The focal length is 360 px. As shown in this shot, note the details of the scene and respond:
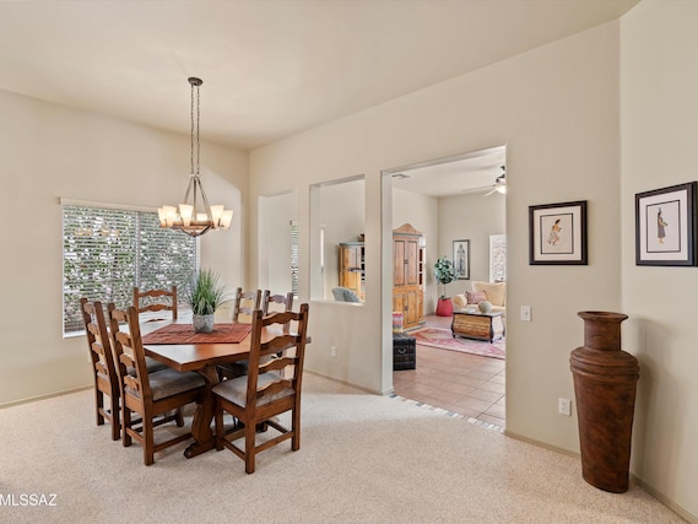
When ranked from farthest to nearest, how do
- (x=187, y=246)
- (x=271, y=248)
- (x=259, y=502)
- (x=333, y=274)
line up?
(x=333, y=274) → (x=271, y=248) → (x=187, y=246) → (x=259, y=502)

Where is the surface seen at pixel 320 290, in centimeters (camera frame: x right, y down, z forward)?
(-38, 38, 480)

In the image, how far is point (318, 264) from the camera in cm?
468

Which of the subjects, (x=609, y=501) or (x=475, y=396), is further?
(x=475, y=396)

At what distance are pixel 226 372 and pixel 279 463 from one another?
0.94 metres

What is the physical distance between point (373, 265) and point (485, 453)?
6.51 ft

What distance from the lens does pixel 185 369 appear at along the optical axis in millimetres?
2215

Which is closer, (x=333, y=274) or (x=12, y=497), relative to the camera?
(x=12, y=497)

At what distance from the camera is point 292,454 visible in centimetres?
264

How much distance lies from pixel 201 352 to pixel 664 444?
9.58 ft

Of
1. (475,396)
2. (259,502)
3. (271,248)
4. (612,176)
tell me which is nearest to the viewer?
(259,502)

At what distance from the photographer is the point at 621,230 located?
2478 mm

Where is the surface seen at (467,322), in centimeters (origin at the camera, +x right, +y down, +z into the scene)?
(213, 108, 654)

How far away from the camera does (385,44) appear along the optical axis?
2754 mm

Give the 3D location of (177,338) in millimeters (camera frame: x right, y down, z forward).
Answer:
(-1390, 615, 2893)

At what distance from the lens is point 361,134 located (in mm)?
3984

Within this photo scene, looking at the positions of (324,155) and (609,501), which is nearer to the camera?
(609,501)

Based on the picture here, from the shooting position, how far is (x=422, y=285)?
8716mm

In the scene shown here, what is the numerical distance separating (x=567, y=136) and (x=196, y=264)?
433 centimetres

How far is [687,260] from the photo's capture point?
2.02 m

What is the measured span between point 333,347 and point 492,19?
3457 mm

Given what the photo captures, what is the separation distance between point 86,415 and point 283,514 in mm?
2366

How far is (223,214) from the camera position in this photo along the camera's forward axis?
127 inches
